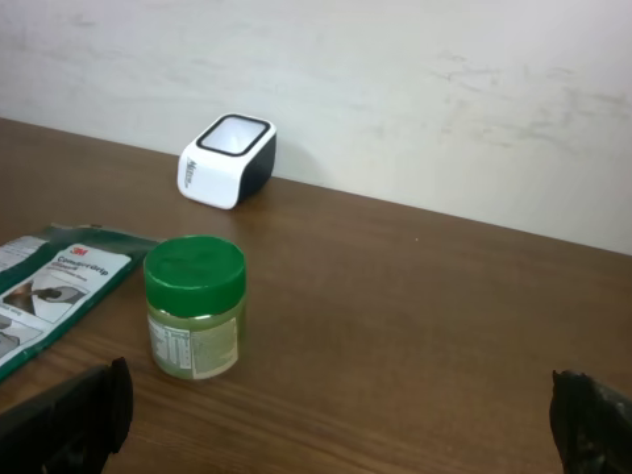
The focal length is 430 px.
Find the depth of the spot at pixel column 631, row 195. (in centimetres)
52.2 cm
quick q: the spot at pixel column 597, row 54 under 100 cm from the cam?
yes
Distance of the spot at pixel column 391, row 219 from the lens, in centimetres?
57.3 cm
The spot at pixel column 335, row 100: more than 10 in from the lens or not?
yes
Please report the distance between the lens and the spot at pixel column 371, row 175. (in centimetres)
60.9 cm
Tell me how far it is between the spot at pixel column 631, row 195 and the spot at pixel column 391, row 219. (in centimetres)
30.3 cm
